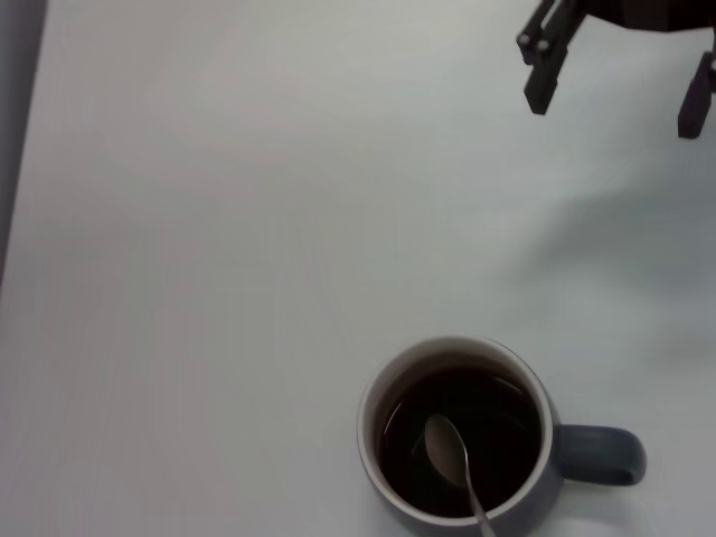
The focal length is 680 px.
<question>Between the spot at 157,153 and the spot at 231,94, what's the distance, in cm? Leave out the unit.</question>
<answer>7.0</answer>
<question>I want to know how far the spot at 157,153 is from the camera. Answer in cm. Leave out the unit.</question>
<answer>50.2</answer>
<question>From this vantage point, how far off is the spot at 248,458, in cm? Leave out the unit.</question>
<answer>38.9</answer>
